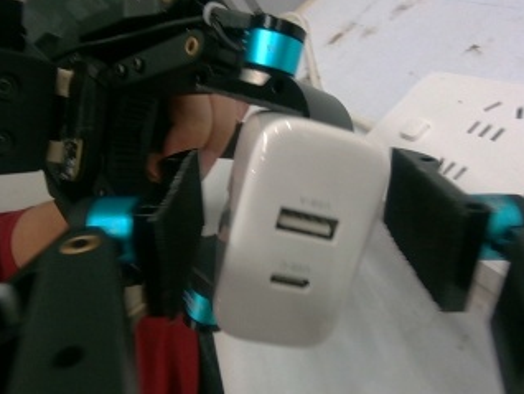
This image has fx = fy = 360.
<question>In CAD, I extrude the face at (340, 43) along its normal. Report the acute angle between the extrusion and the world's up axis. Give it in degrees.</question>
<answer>0 degrees</answer>
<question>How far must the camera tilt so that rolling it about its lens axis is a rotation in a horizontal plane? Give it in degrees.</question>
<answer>54 degrees</answer>
